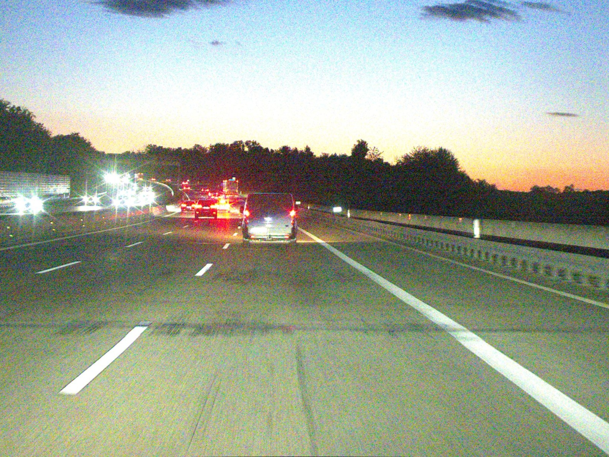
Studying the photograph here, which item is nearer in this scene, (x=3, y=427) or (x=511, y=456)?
(x=511, y=456)

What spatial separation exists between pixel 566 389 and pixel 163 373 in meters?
3.64

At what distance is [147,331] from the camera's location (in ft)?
51.6

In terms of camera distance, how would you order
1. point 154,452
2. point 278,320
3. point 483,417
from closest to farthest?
point 154,452
point 483,417
point 278,320

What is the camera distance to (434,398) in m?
10.8

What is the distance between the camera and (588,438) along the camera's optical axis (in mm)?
8908

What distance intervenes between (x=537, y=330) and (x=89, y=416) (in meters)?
8.44

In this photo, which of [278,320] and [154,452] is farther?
[278,320]

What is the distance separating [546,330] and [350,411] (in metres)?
7.30

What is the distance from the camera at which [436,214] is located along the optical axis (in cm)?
5732

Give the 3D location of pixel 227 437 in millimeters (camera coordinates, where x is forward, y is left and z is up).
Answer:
(8784, 518, -1400)

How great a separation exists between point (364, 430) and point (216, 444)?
1.10m

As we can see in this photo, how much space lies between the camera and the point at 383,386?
11.3 m

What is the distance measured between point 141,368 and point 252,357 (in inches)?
55.2

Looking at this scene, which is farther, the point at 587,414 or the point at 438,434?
the point at 587,414

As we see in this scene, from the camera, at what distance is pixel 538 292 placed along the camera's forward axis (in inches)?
968

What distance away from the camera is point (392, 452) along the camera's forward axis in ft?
27.5

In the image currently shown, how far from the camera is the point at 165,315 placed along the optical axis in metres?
17.9

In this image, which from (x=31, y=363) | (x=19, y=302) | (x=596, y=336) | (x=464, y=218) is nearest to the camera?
(x=31, y=363)

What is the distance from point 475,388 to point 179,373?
9.02ft

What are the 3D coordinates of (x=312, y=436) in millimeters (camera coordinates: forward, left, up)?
(8901, -55, -1407)

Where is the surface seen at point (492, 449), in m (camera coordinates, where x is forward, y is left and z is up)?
(8.46, -1.22, -1.42)

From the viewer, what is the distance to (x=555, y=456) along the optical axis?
27.0 feet
